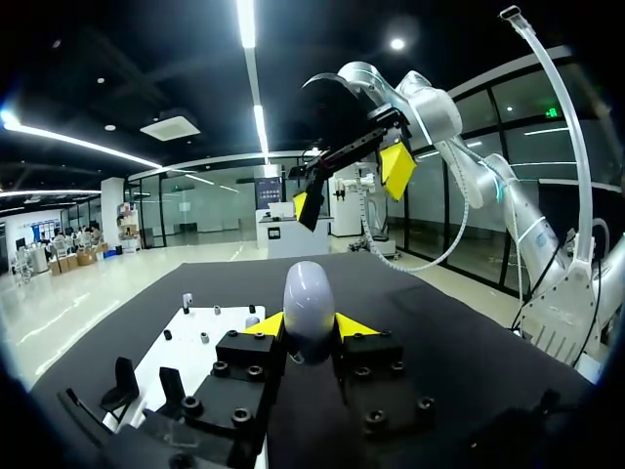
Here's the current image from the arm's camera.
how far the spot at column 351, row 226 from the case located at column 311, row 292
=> Around 15.2 feet.
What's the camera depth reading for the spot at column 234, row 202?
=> Around 15.5 feet.
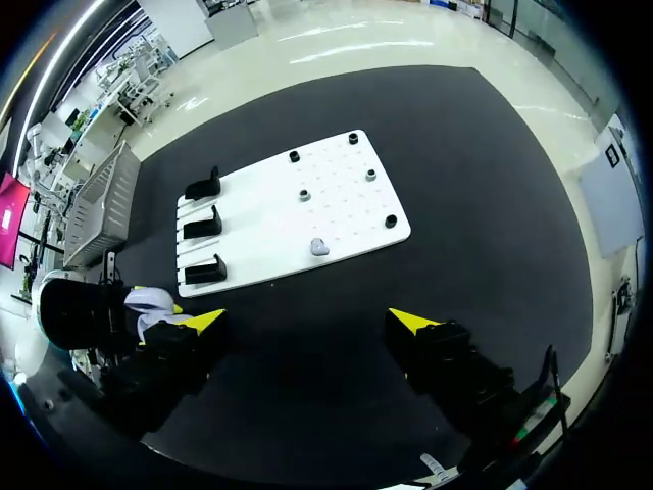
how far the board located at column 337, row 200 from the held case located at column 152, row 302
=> Around 0.7 feet.
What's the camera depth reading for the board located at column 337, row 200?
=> Around 0.8 feet.
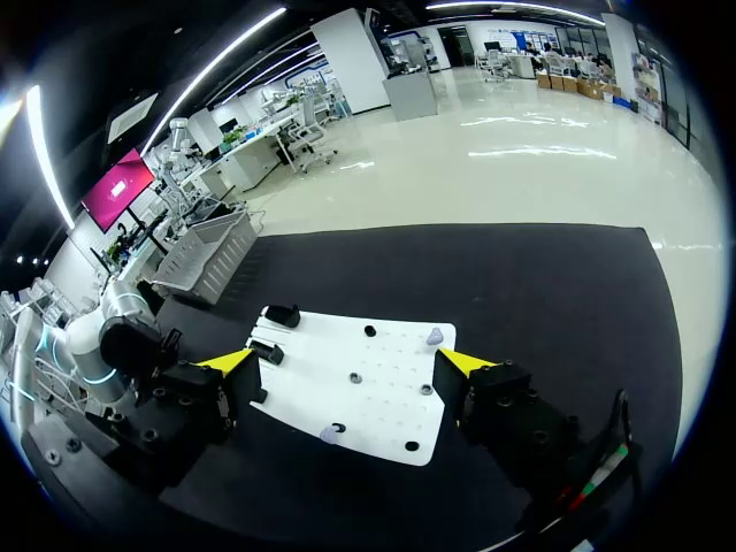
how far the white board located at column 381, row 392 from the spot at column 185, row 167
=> Around 10.9 feet.
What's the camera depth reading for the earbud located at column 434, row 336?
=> Around 0.7 feet.
